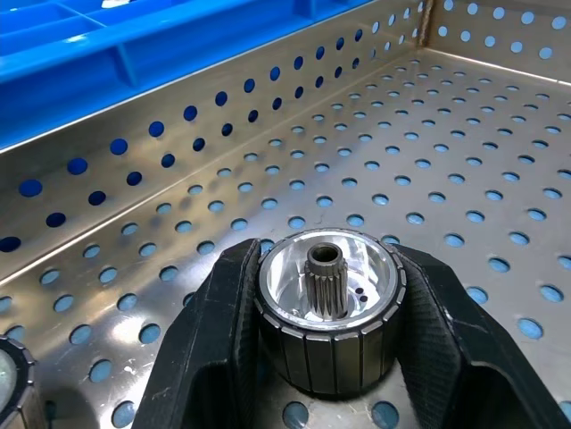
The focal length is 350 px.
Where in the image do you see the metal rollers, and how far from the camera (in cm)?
(326,308), 7.9 cm

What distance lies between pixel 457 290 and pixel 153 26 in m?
0.12

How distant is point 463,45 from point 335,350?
0.770 feet

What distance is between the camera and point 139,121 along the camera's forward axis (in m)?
0.13

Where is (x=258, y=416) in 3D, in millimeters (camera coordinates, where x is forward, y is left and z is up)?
(87, 5, -50)

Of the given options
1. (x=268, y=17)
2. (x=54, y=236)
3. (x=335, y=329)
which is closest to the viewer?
(x=335, y=329)

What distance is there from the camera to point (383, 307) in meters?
0.07

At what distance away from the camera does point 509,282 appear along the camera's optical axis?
11.1 cm

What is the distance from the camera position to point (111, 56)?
0.12m

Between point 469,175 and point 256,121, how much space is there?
9.9 centimetres

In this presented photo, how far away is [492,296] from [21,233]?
0.508 ft

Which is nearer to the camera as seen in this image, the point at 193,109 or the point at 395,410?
the point at 395,410

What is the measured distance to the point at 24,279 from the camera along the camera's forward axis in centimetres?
12.2

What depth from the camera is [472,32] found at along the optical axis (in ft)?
0.72

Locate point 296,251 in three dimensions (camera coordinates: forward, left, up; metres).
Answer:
(0.088, -0.004, -0.009)

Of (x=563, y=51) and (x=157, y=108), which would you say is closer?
(x=157, y=108)

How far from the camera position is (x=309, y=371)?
0.08 metres

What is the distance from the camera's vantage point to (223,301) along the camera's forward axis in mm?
69
